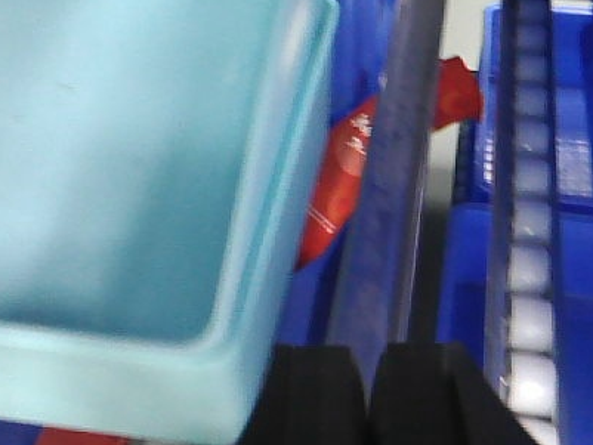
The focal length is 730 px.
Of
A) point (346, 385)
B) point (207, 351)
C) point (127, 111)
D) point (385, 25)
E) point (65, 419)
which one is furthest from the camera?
point (385, 25)

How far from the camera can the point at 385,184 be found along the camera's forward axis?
1.358 ft

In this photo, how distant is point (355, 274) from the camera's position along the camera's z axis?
37.4 centimetres

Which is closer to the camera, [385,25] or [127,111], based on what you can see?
[127,111]

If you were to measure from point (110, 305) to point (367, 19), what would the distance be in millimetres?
222

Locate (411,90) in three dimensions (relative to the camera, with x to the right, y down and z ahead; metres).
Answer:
(0.076, -0.086, 0.472)

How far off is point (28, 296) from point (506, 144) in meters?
0.306

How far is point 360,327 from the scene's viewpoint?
0.355 meters

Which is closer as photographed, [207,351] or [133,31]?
[207,351]

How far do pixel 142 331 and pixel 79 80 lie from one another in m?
0.146

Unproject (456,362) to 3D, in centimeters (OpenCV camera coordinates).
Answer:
(2.4, 2.1, 10.8)

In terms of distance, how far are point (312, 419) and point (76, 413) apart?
23.7cm

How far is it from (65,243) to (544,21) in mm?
399

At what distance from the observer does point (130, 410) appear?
0.306 meters

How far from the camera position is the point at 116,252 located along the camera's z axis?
353 mm

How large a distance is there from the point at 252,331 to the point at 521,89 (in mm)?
331

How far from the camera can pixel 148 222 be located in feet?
1.171

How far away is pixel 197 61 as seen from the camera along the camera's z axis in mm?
396

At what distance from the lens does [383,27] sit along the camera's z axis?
17.91 inches

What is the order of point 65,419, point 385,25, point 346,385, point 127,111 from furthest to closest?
point 385,25 → point 127,111 → point 65,419 → point 346,385

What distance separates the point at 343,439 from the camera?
0.091m

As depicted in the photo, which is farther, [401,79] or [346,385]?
[401,79]

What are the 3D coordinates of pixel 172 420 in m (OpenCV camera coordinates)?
(-0.051, 0.082, 0.312)
